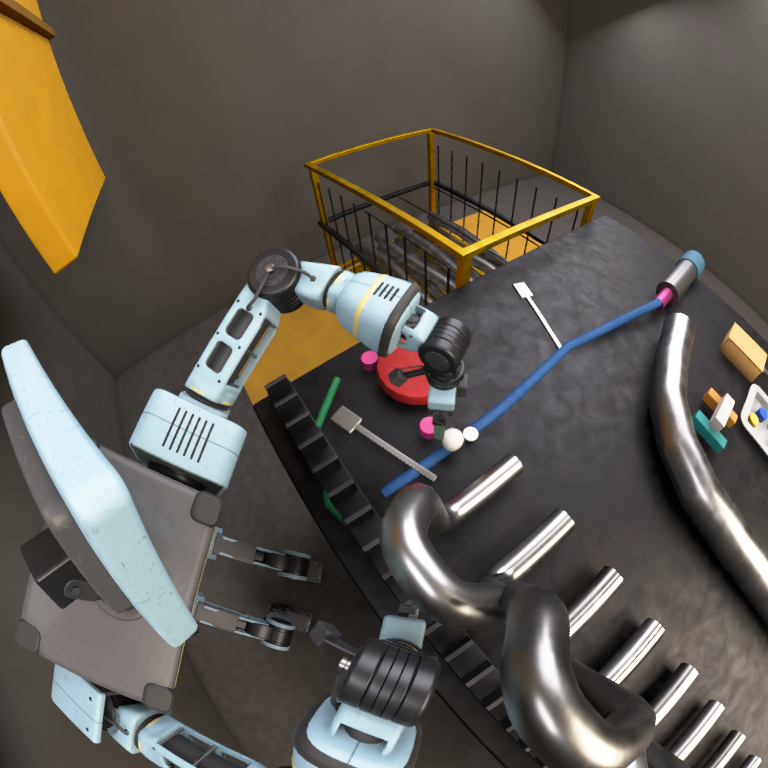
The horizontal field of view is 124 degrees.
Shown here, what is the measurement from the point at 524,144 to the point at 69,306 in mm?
4018

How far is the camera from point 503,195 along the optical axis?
2.935 meters

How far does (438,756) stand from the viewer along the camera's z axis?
83.7 cm

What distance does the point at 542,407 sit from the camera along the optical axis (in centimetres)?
82.5

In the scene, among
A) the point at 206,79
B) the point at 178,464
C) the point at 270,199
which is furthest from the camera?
the point at 270,199

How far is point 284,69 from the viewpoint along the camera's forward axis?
139.1cm

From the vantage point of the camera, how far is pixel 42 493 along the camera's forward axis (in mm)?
160

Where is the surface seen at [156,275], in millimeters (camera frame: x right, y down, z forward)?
(-1432, -683, 1850)

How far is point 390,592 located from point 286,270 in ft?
2.071

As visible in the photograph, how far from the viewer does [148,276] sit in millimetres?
1817

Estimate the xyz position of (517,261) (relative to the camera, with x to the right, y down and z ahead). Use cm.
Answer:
(47.2, -43.3, 114.7)

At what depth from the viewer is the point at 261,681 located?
3.495 feet

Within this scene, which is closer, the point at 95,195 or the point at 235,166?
the point at 95,195

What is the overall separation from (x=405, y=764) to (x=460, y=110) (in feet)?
10.638

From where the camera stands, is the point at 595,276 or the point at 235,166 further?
the point at 235,166

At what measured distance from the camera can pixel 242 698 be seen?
1.012 meters

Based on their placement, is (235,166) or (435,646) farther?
(235,166)

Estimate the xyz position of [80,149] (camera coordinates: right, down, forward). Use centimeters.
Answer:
(-112.0, -86.5, 75.9)

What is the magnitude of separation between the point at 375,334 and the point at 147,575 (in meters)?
0.435

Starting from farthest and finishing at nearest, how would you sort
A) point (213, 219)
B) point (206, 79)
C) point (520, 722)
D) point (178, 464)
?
point (213, 219)
point (206, 79)
point (178, 464)
point (520, 722)

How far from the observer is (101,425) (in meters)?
1.616

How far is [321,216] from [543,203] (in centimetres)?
224.7

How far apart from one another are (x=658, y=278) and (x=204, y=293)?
2.564 metres
